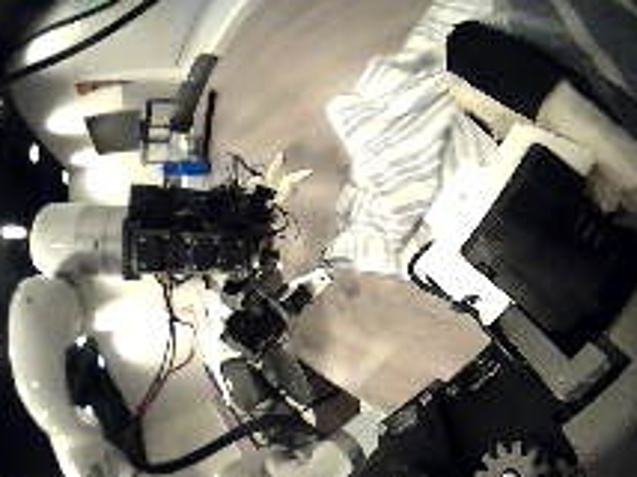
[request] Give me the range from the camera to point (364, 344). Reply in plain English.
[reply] It's 14.1in away.
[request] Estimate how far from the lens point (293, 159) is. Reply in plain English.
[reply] 18.3in or so.
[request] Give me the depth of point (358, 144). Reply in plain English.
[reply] Its depth is about 11.8in.
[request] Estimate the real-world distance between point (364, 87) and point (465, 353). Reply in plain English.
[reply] Around 14.8in.
